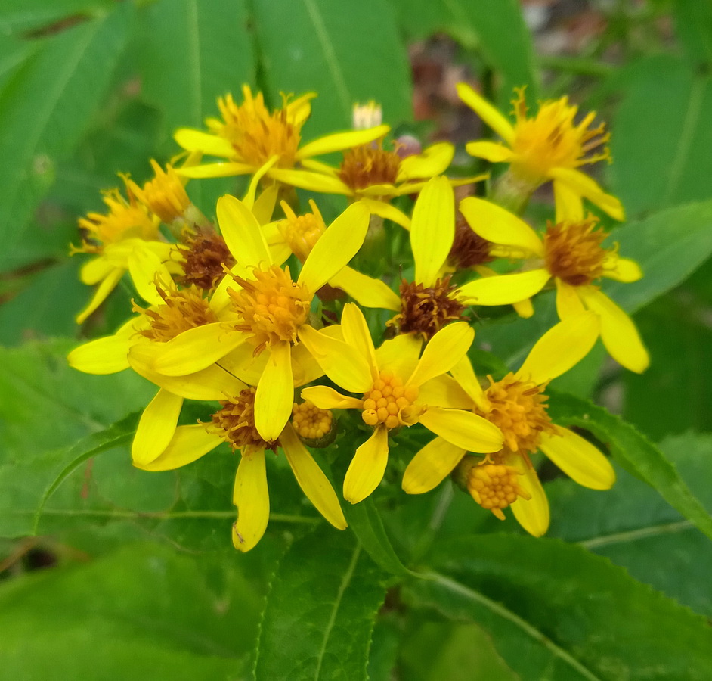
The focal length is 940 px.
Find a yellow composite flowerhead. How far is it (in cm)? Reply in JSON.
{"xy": [264, 306], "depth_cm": 10.8}
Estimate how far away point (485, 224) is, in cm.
12.2
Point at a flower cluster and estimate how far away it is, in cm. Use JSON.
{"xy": [323, 293], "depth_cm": 11.9}
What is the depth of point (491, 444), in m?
0.107
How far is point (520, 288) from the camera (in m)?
0.120
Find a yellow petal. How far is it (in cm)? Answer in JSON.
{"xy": [432, 229], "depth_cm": 11.8}
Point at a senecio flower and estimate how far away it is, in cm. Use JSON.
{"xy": [518, 431], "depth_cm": 11.4}
